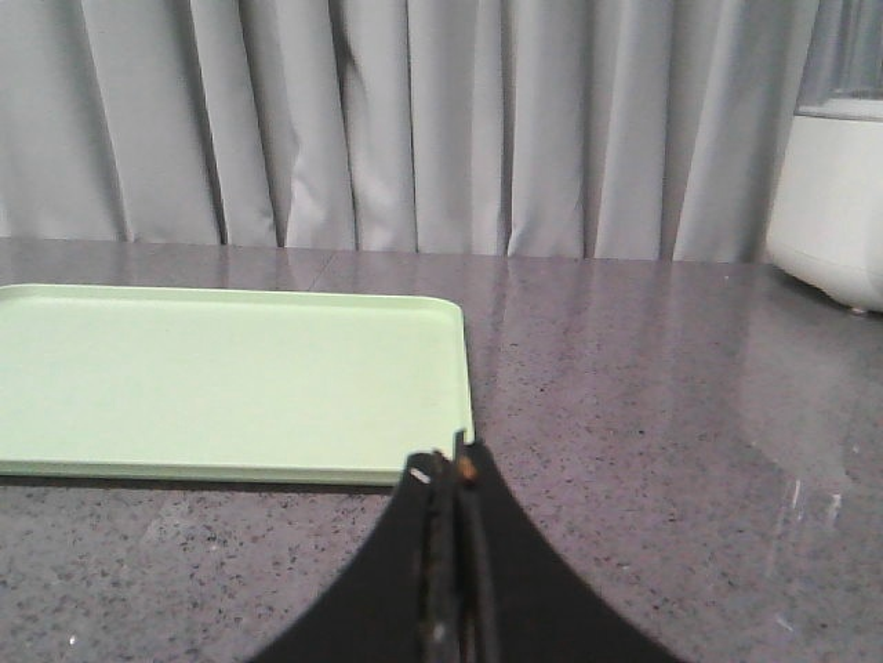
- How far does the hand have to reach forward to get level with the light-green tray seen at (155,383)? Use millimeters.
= 274
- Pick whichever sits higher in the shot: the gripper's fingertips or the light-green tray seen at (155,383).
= the light-green tray seen at (155,383)
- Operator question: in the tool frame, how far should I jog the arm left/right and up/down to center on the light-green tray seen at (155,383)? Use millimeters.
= left by 176 and down by 113
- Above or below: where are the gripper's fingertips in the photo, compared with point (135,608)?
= above
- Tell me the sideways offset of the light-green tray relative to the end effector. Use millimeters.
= left by 176
